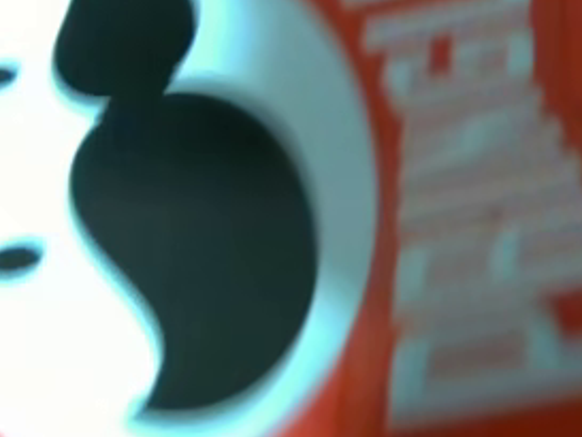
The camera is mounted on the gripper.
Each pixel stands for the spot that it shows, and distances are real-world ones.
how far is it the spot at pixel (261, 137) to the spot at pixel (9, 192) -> Approximately 16 mm.
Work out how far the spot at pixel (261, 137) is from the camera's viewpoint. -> Approximately 43 mm.
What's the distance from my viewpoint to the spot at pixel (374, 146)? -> Approximately 41 mm.
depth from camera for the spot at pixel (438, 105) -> Approximately 41 mm.
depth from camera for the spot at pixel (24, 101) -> Approximately 47 mm.
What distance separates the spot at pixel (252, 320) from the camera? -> Approximately 39 mm.
